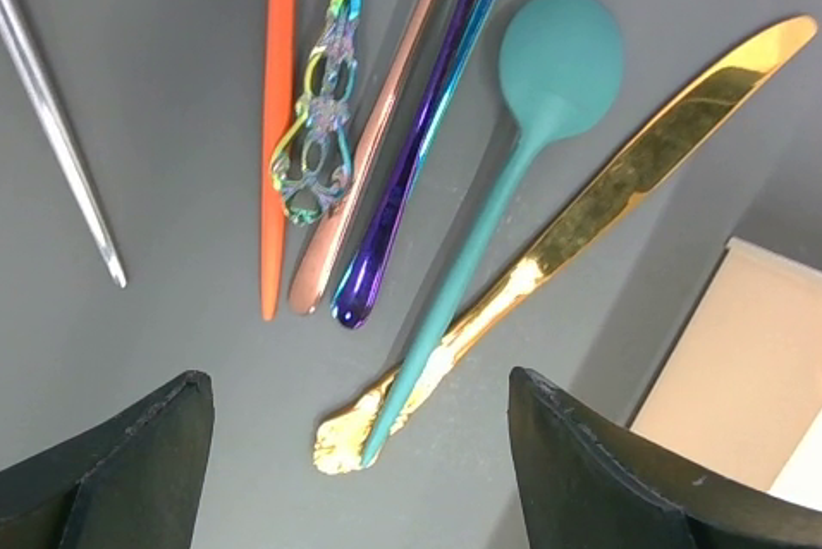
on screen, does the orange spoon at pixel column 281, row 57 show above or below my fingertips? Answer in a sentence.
In the camera image, the orange spoon at pixel column 281, row 57 is above the fingertips.
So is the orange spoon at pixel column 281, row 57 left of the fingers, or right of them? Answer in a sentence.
For alignment with the orange spoon at pixel column 281, row 57, the direction of travel is left.
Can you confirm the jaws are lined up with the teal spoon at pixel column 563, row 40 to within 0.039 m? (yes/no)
No.
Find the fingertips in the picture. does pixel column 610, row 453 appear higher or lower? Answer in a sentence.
Pixel column 610, row 453 is lower in the picture.
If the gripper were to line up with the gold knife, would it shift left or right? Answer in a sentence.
Compared with the jaws, the gold knife is off to the right.
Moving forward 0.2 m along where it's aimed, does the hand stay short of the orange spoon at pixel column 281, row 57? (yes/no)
No.
